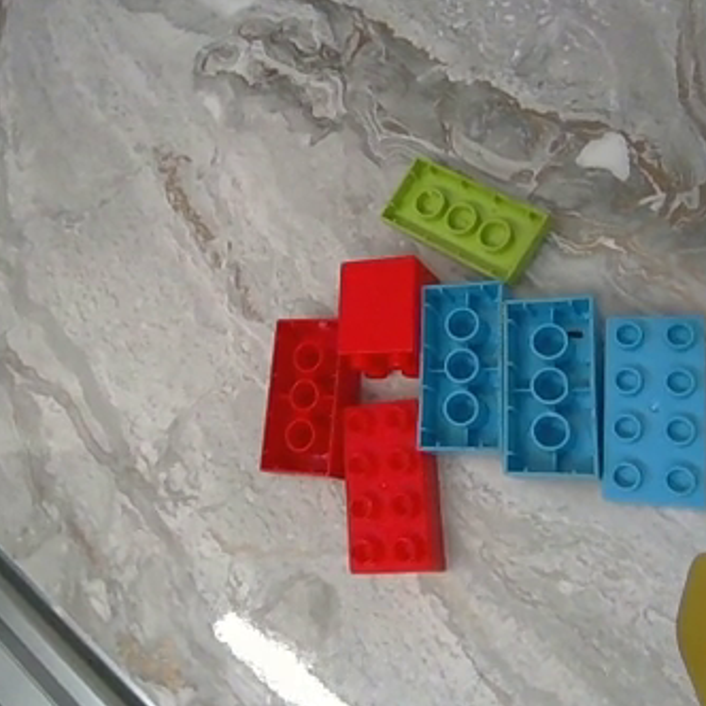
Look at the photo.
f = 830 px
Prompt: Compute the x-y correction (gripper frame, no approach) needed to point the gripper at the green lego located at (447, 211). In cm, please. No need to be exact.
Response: 8 centimetres right, then 5 centimetres down

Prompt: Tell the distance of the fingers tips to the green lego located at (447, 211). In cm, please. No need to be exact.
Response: Approximately 27 centimetres

